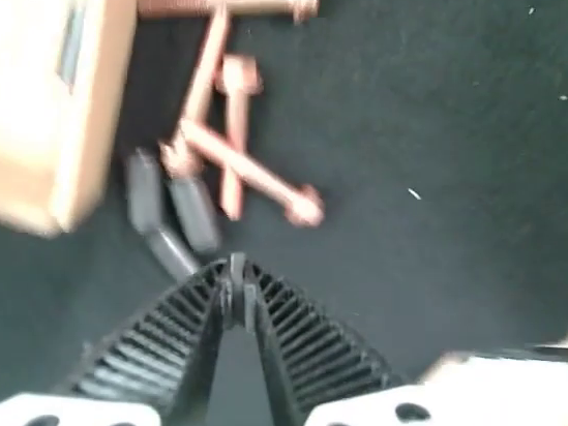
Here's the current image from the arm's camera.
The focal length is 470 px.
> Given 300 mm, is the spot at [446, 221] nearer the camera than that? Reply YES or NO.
YES
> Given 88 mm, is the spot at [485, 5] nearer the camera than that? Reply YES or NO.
NO
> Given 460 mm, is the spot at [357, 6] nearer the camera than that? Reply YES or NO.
YES
